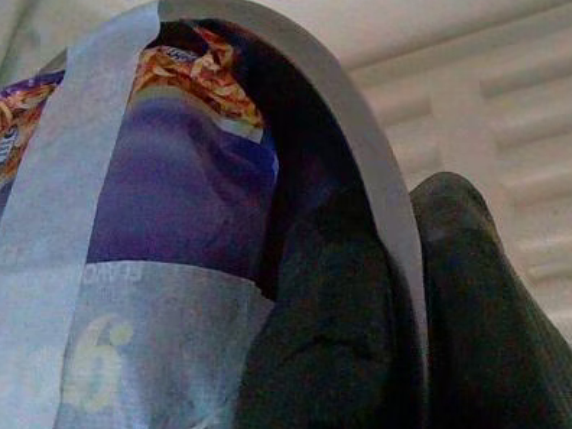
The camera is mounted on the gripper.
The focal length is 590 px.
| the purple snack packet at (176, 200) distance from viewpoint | 10.3 centimeters |
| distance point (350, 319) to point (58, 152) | 8.2 centimeters |
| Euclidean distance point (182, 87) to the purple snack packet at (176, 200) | 2.7 centimeters |
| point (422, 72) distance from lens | 33.6 centimeters |
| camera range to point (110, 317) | 9.2 centimeters |
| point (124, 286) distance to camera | 9.4 centimeters |
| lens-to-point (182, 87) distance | 11.7 centimeters |
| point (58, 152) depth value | 12.0 centimeters |
